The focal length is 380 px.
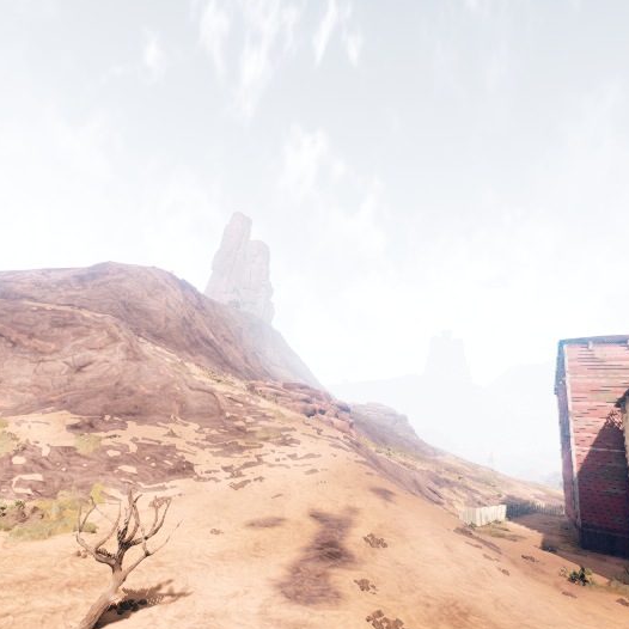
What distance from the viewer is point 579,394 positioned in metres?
21.9

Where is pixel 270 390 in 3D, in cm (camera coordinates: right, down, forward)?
(-400, 704, 3379)

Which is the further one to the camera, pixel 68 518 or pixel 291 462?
pixel 291 462

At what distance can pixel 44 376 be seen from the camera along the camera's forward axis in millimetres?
21014

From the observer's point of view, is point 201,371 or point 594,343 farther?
point 201,371

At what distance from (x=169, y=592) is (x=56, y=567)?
253 centimetres

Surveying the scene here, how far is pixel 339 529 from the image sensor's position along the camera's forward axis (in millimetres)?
11151

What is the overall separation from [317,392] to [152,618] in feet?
123

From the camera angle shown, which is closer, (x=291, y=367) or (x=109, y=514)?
(x=109, y=514)

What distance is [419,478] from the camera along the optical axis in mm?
31438

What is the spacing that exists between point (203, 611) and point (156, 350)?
2287 cm

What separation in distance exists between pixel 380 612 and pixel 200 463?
35.3 feet

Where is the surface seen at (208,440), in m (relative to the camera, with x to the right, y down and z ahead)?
(-5.19, 6.26, 18.05)

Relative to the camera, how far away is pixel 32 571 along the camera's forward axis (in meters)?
6.87

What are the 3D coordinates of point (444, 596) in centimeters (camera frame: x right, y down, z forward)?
(279, 615, 802)

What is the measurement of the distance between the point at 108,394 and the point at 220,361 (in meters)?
18.5

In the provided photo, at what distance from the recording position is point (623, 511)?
19.2m

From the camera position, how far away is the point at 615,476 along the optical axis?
782 inches

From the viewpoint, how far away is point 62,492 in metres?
11.9

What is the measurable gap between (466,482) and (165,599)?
42387mm

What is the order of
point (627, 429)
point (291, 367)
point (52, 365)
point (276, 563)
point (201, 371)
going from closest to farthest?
point (276, 563), point (627, 429), point (52, 365), point (201, 371), point (291, 367)

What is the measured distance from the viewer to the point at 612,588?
1198cm

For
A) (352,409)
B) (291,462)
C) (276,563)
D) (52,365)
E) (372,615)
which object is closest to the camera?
(372,615)
